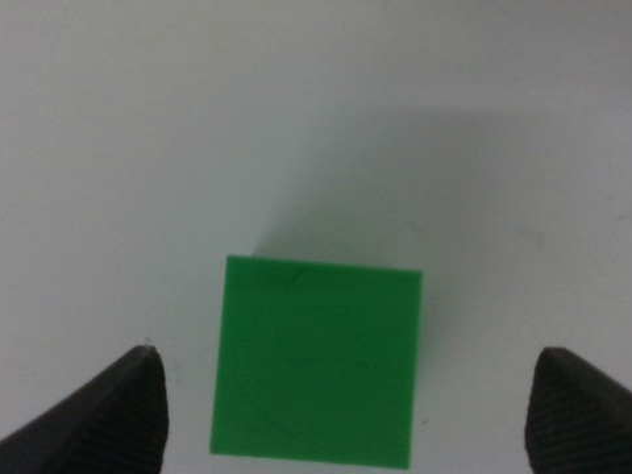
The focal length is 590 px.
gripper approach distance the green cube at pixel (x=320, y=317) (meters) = 0.03
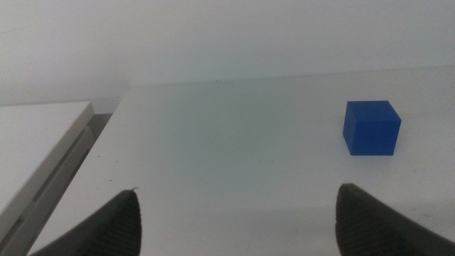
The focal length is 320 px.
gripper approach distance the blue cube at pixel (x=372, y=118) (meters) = 0.26
